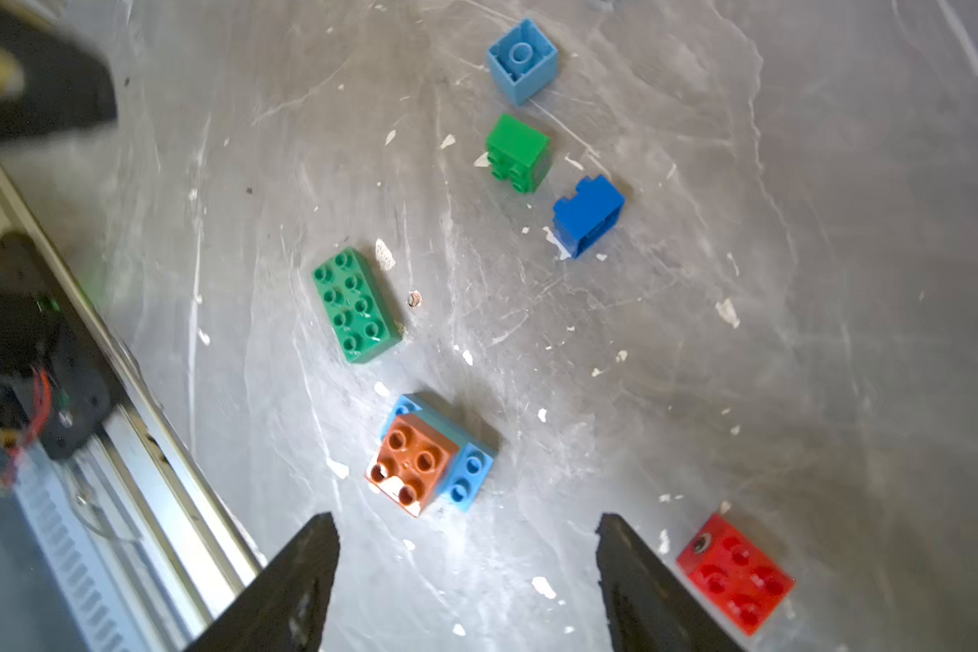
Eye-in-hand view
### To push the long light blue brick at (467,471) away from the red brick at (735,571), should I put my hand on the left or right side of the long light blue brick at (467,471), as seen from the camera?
Right.

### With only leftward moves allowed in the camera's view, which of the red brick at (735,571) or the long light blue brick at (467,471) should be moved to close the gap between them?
The red brick.

